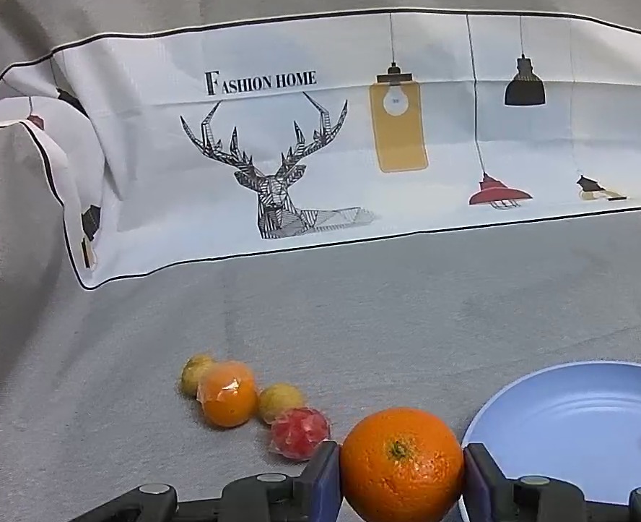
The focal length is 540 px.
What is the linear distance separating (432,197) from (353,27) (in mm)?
225

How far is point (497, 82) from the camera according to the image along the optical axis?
2.040ft

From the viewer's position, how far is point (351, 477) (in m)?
0.134

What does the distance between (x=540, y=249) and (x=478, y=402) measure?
23.3 cm

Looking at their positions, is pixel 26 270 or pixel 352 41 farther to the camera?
pixel 352 41

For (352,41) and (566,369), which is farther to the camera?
(352,41)

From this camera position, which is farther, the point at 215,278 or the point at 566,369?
the point at 215,278

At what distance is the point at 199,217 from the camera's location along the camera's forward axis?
0.588 m

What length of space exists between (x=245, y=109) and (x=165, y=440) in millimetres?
404

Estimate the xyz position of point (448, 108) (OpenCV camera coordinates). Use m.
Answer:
(0.151, -0.189, 0.629)

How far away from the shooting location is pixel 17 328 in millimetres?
337

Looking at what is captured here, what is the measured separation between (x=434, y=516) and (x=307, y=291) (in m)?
0.329

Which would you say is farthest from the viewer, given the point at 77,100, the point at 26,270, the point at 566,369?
the point at 77,100

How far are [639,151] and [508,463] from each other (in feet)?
1.960

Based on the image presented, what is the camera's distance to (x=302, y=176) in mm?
619

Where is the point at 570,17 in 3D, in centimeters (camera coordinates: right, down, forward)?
(31.0, -33.1, 60.0)

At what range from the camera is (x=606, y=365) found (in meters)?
0.298

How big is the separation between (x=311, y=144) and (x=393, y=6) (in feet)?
0.642

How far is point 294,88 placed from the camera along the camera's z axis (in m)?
0.609

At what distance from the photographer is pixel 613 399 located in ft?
0.956

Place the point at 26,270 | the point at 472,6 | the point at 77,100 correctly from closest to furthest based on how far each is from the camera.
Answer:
the point at 26,270 < the point at 77,100 < the point at 472,6

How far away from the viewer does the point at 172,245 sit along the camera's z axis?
0.550 meters

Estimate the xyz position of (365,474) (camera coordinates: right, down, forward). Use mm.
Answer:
(11, 55, 132)
